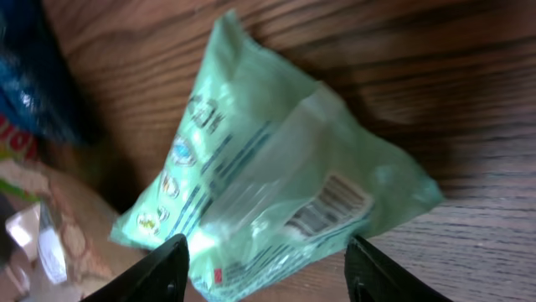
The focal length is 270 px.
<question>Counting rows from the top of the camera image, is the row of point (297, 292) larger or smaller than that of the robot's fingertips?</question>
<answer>larger</answer>
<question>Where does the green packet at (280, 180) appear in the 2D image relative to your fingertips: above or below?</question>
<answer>above</answer>
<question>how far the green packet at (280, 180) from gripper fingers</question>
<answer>around 3 cm</answer>
